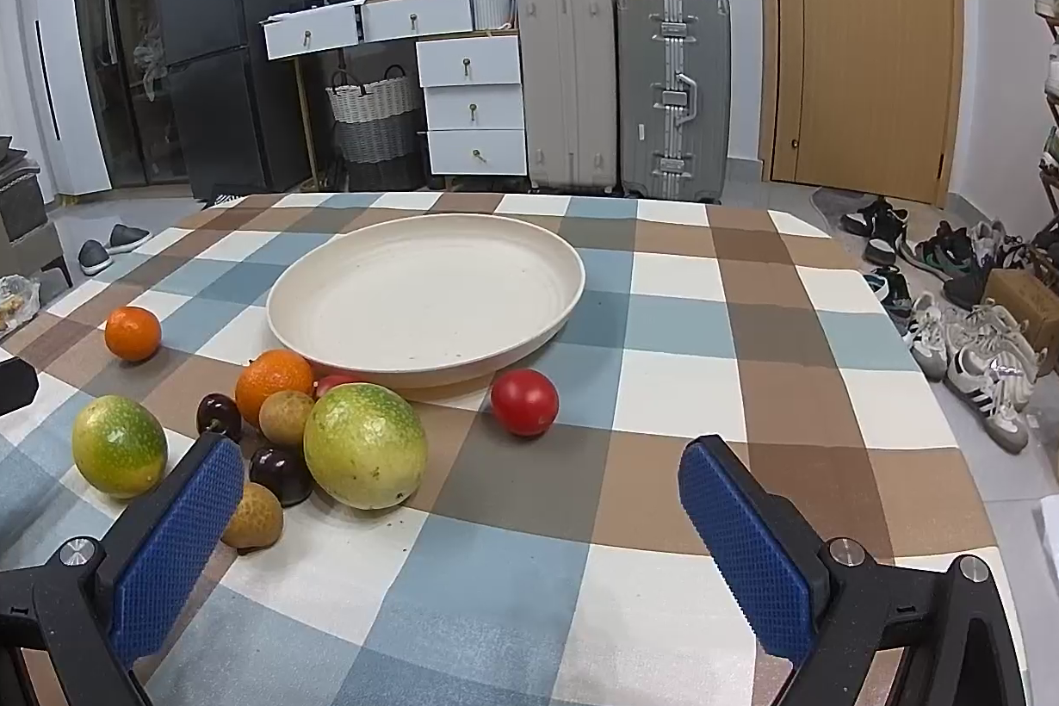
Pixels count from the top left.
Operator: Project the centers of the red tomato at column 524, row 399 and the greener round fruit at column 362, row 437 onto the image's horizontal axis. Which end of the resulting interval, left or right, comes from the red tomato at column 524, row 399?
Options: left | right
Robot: right
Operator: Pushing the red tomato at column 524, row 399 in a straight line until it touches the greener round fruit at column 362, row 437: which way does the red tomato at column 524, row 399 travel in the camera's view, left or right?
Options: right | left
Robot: left
